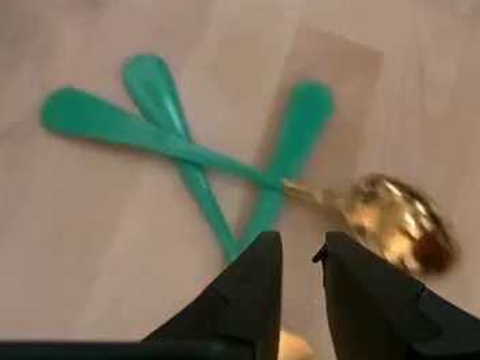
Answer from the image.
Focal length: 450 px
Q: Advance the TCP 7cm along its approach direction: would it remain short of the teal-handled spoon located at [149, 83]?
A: yes
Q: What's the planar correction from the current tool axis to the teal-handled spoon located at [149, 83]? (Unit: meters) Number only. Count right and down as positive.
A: -0.065, -0.025
